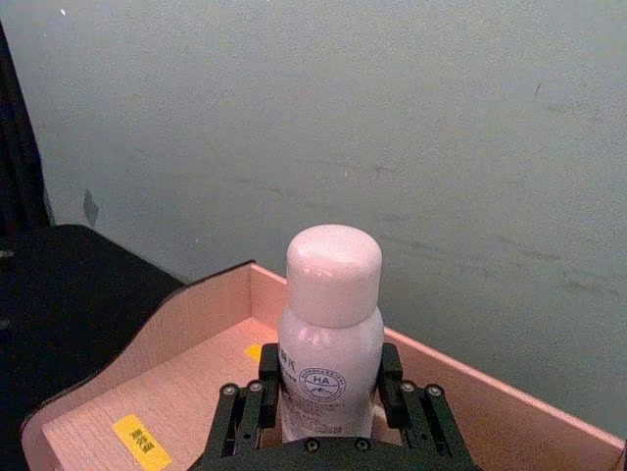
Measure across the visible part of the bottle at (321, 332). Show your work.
Physical size ≈ 3.9 cm
Edges: (278, 333), (383, 331)
Size in pixels = √((383 - 278)² + (333 - 331)²) = 105 px
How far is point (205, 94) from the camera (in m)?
0.439
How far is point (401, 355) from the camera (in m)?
0.249
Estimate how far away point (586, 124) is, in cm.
23.2
